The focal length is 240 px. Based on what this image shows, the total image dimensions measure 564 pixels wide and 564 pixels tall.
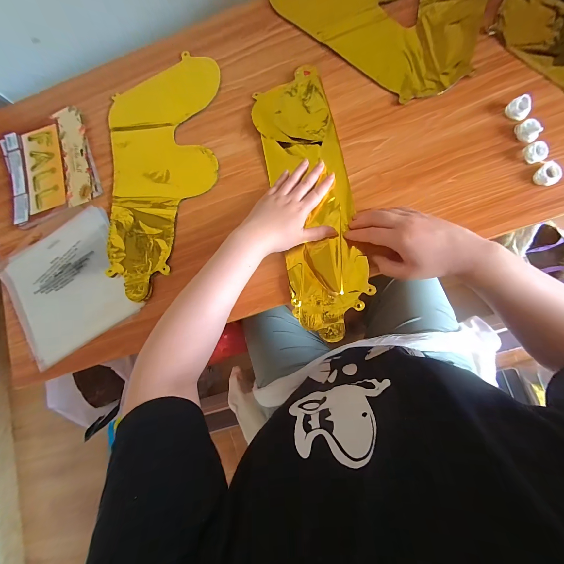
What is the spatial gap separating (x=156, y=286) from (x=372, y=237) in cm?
34.5

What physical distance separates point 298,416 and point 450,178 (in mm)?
402

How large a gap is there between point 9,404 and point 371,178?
1.794 m

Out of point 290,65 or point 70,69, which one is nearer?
point 290,65

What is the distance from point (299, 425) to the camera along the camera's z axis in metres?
0.271

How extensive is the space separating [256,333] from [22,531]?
1.685 metres

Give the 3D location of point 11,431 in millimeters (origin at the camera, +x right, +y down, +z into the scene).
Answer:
(-1324, 731, 1194)

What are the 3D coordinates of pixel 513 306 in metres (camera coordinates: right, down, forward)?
(0.292, 0.031, 0.307)

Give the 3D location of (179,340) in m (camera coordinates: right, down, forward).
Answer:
(-0.127, 0.072, 0.302)

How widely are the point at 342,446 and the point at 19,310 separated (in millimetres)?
563

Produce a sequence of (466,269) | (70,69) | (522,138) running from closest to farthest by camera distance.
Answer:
(466,269)
(522,138)
(70,69)

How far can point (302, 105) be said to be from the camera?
403 mm

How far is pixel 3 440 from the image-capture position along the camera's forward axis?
1.172 m

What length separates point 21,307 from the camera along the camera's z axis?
424mm

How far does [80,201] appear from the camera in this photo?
0.430 m

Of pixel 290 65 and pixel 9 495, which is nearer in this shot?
pixel 290 65

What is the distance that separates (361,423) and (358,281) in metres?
0.187

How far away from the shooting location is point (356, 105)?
15.57 inches

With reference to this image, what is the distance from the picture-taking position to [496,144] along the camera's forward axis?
14.22 inches

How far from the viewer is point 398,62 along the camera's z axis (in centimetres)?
40.0

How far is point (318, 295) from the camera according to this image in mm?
364

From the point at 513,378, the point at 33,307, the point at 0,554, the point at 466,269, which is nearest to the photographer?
the point at 466,269

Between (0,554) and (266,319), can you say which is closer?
(266,319)
